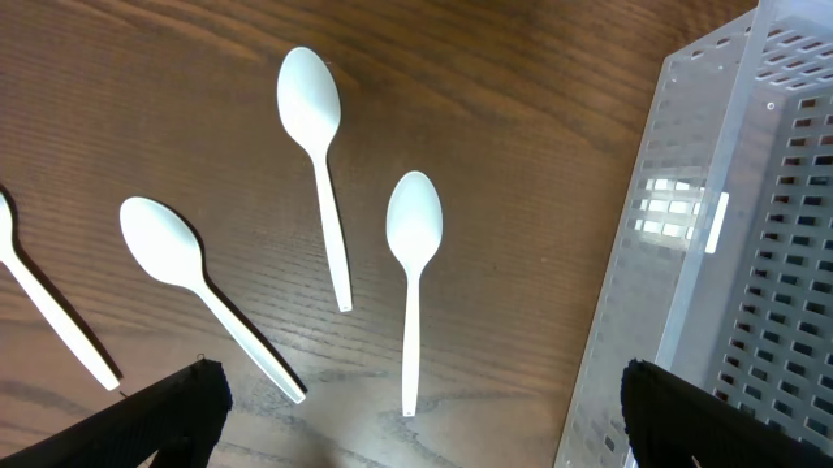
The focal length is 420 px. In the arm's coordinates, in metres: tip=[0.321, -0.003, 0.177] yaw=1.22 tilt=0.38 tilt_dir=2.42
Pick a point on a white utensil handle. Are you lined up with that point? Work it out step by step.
White utensil handle: at (56, 316)
Spot straight below the gripper: (376, 256)
Error right in the image ≈ -0.199 m
Error up in the image ≈ -0.036 m
Image right, in the arm's axes = (cos(yaw), sin(yaw)) = (cos(1.22), sin(1.22)) = (0.344, 0.939)
Image up, in the arm's axes = (-sin(yaw), cos(yaw)) = (-0.939, 0.344)
Move = error right · image right + error up · image up = -0.199 · (0.344, 0.939) + (-0.036) · (-0.939, 0.344) = (-0.035, -0.199) m
Target = tip + move = (0.321, -0.003) + (-0.035, -0.199) = (0.286, -0.202) m
Distance to move = √((-0.035)² + (-0.199)²) = 0.202 m
Lined up (within 0.02 m)? 0.202 ≥ 0.02, so no
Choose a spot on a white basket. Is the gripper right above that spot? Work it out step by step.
White basket: at (721, 313)
Spot straight below the gripper: (376, 256)
Error right in the image ≈ 0.259 m
Error up in the image ≈ -0.047 m
Image right, in the arm's axes = (cos(yaw), sin(yaw)) = (cos(1.22), sin(1.22)) = (0.344, 0.939)
Image up, in the arm's axes = (-sin(yaw), cos(yaw)) = (-0.939, 0.344)
Move = error right · image right + error up · image up = 0.259 · (0.344, 0.939) + (-0.047) · (-0.939, 0.344) = (0.133, 0.227) m
Target = tip + move = (0.321, -0.003) + (0.133, 0.227) = (0.454, 0.224) m
Distance to move = √(0.133² + 0.227²) = 0.263 m
Lined up (within 0.02 m)? 0.263 ≥ 0.02, so no
